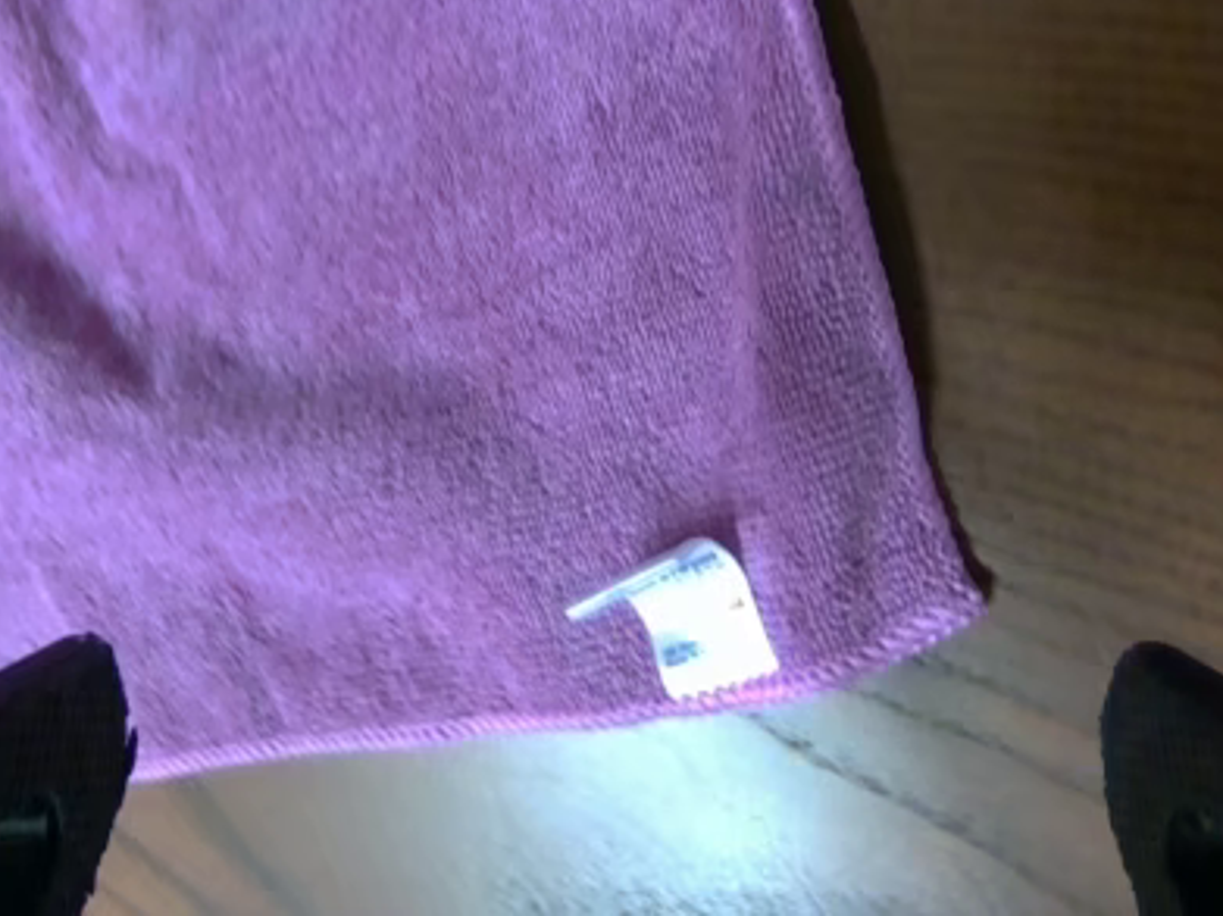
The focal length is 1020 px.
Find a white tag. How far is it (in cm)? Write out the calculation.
Position in the image: (686, 592)
Edges: (642, 570), (709, 690)
Size in pixels = √((709 - 642)² + (690 - 570)²) = 137 px
Actual size ≈ 2.2 cm
Depth = focal length · actual size / size in pixels = 1020 · 2.2 / 137 = 16.4 cm
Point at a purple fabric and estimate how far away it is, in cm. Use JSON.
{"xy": [304, 279], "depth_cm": 19.3}
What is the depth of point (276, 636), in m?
0.20
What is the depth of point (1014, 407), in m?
0.14
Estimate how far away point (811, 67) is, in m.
0.15
